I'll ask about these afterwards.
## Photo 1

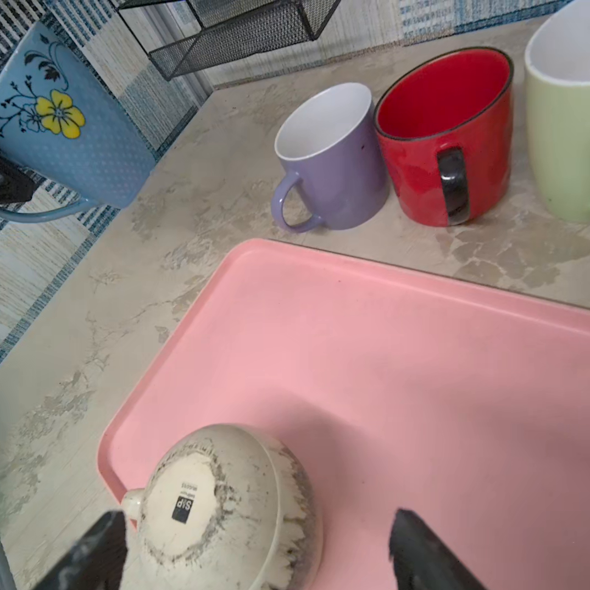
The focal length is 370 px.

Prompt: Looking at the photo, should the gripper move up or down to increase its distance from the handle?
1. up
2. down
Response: 2.

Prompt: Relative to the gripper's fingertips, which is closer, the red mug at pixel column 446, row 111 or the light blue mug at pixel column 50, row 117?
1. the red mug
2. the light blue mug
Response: 2.

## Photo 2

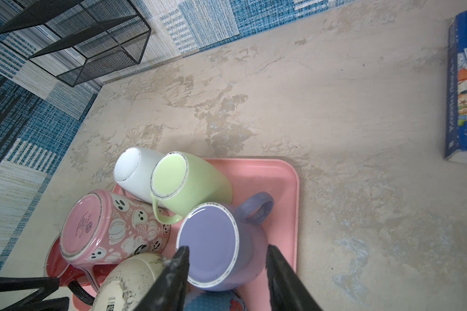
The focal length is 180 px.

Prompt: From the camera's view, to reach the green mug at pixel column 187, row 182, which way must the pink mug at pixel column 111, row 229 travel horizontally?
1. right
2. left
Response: 1.

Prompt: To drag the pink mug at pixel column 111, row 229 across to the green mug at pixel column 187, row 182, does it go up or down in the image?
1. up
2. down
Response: 1.

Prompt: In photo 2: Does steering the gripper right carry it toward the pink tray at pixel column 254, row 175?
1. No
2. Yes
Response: 2.

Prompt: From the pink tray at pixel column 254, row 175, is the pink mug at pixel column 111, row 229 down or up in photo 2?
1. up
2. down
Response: 2.

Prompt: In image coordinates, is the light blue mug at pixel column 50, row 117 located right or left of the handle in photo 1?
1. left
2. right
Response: 1.

